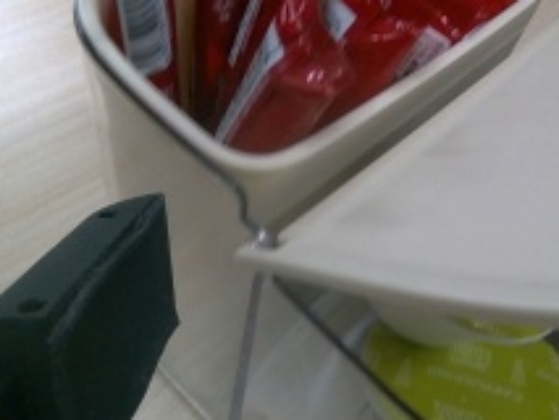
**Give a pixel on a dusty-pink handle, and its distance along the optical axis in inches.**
I can't tell, because I don't see any dusty-pink handle.

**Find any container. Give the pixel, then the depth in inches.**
208,190, 4.3 in

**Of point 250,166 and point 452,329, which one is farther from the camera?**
Of point 452,329 and point 250,166, the one sitting further away is point 452,329.

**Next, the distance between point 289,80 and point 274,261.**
Point 289,80 and point 274,261 are 1.4 in apart.

